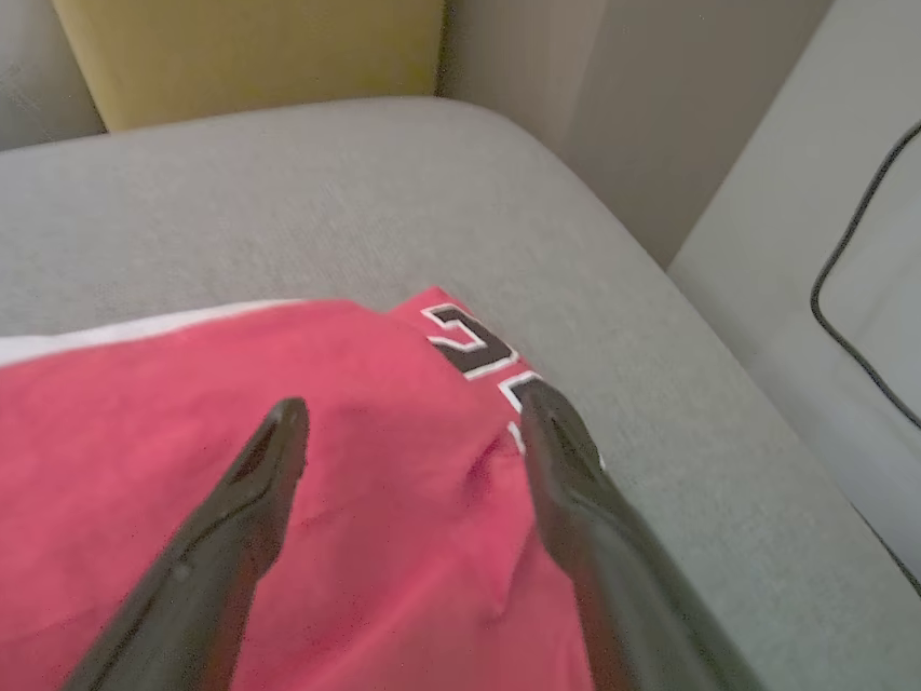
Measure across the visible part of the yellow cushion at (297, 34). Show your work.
Actual span ≈ 29.9 cm
Edge pixels: (67, 34), (439, 34)
Span in the image = 439 - 67 = 372 px
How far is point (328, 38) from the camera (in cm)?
42.3
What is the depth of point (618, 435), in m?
0.22
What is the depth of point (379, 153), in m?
0.34
